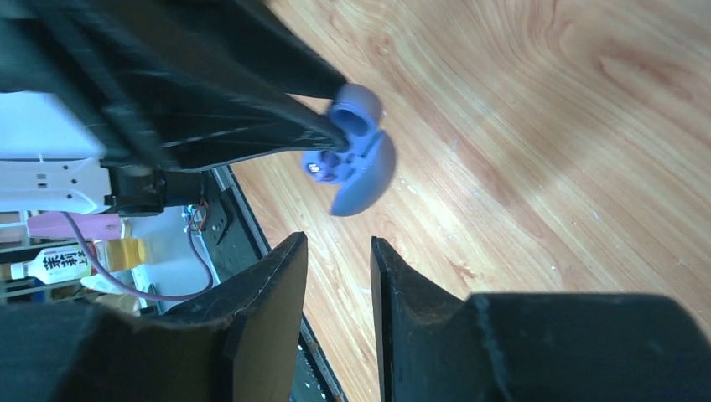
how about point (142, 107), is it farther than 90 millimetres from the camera yes
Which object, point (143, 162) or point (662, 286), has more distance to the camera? point (662, 286)
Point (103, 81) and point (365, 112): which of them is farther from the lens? point (365, 112)
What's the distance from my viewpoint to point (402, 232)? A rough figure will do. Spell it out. three hundred three millimetres
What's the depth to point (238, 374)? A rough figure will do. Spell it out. sixty-five millimetres
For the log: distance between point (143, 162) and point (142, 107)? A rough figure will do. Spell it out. thirty-eight millimetres
